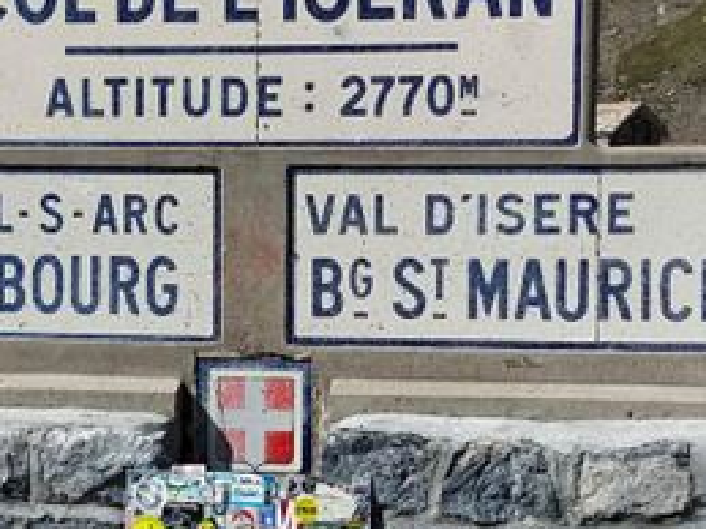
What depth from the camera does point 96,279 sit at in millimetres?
3738

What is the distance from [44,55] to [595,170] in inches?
57.5

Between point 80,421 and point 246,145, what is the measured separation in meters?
0.83

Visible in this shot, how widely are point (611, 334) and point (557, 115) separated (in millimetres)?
561

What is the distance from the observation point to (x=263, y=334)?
3.71 meters

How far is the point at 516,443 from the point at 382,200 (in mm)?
701

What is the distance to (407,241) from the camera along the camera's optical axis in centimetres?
369

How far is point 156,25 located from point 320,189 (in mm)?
608

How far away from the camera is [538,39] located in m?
3.66

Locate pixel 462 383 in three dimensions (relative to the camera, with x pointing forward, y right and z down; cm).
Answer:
(366, 27, 30)

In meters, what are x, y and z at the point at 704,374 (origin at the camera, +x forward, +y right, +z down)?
(3.61, 0.86, 0.27)

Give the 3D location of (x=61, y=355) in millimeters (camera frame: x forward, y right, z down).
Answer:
(3733, -768, 241)

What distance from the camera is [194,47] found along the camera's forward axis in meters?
3.73

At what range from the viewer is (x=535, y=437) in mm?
3514

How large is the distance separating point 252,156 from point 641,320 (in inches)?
41.8

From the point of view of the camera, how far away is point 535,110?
3.66 meters

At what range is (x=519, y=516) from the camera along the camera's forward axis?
349 cm

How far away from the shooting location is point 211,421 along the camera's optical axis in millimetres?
3719
